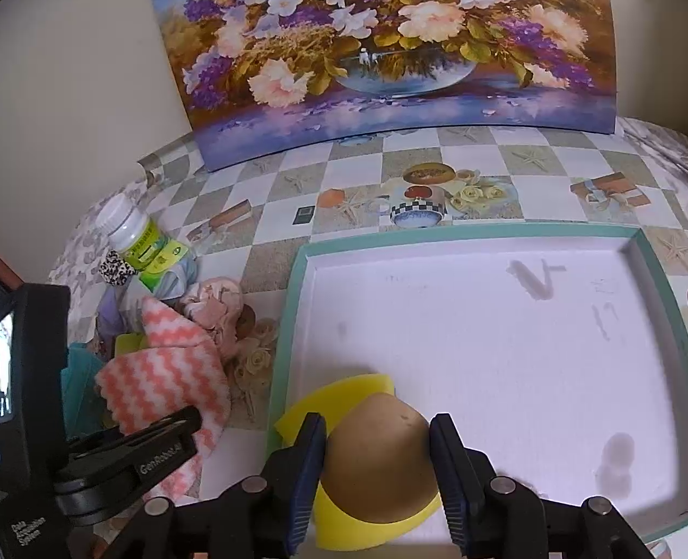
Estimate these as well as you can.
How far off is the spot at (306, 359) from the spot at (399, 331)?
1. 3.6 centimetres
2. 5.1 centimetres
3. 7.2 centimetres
3
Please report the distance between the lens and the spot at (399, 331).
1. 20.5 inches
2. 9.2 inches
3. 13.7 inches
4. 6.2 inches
2
